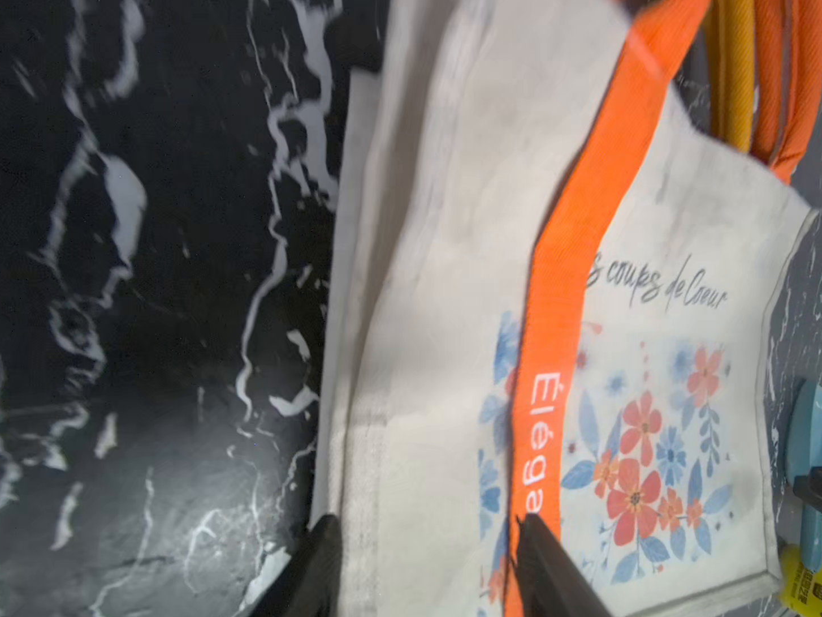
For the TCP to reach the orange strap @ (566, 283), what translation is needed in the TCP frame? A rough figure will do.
56 mm right, 29 mm up, 86 mm forward.

